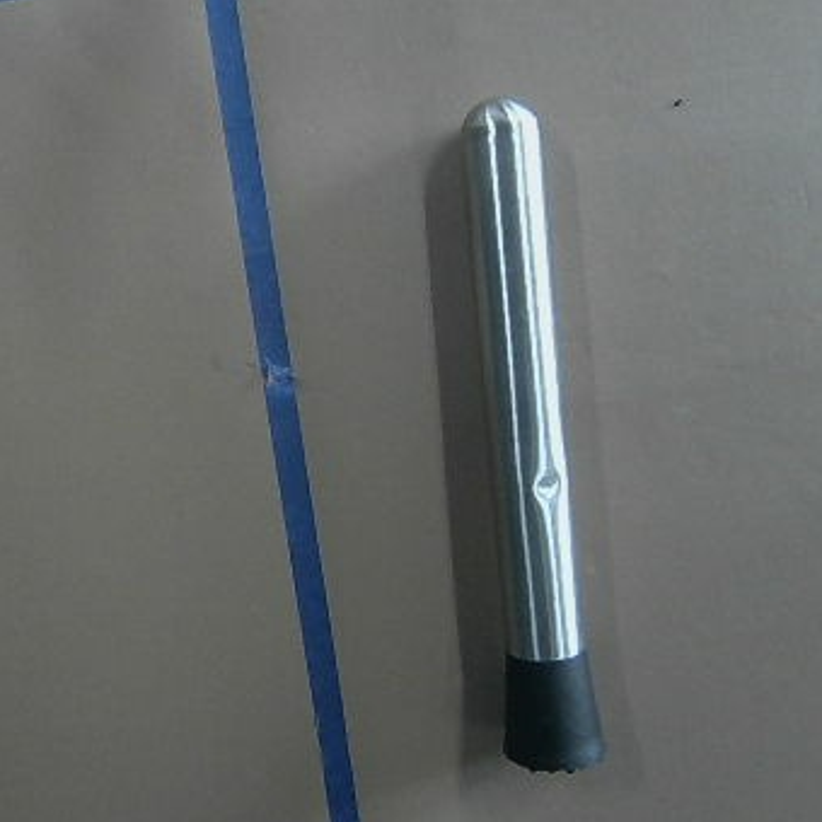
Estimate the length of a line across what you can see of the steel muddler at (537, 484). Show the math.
Actual span ≈ 20.6 cm
Edge pixels: (513, 101), (555, 772)
Span in pixels = √((555 - 513)² + (772 - 101)²) = 672 px
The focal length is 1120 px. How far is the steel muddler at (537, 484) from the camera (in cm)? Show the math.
Distance from the camera = focal length · actual span / span in pixels = 1120 · 20.6 / 672 = 34.3 cm
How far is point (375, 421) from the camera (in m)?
0.362
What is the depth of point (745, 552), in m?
0.365
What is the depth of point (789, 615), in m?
0.367
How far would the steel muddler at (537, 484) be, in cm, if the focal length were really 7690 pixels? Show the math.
Distance from the camera = focal length · actual span / span in pixels = 7690 · 20.6 / 672 = 235.7 cm
